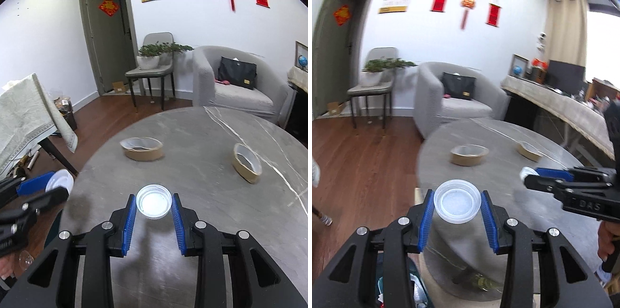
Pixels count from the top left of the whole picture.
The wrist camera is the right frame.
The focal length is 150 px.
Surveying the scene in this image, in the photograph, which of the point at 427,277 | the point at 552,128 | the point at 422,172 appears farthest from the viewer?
the point at 552,128

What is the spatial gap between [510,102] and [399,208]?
1474mm

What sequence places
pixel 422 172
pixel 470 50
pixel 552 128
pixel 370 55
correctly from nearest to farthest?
1. pixel 422 172
2. pixel 370 55
3. pixel 470 50
4. pixel 552 128

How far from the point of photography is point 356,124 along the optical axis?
4.009ft

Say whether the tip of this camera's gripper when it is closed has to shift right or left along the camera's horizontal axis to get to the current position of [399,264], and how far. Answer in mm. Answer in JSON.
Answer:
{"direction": "left", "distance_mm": 18}

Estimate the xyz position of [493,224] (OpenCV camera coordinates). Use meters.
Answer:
(0.017, 0.041, 0.077)

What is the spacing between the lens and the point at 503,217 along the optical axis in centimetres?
8.3

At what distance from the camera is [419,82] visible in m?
0.996

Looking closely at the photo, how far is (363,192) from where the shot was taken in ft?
2.160

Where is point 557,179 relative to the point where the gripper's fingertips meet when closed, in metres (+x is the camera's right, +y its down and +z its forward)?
(0.111, -0.009, 0.010)

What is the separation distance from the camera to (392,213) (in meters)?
0.625

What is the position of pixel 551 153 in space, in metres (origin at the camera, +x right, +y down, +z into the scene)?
(0.248, -0.004, 0.370)

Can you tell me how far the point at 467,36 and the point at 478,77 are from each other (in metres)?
0.538

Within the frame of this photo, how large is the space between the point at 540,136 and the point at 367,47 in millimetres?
1769

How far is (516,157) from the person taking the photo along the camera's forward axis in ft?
0.985

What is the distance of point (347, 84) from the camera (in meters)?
1.634

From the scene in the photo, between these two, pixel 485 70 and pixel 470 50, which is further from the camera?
pixel 485 70

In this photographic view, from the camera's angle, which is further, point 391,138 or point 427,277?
point 391,138

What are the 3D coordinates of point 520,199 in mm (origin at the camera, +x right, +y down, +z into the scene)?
(81, 67, 200)

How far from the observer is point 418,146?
1.142 meters

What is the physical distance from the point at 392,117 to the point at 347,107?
3.074ft

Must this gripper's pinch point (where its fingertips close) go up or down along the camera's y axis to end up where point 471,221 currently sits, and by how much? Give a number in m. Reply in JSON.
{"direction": "down", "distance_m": 0.040}

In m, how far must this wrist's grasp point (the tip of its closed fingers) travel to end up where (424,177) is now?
0.083

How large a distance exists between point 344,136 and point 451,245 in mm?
1462

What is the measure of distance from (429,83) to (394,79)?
2.217 ft

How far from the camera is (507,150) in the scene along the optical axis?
0.315 metres
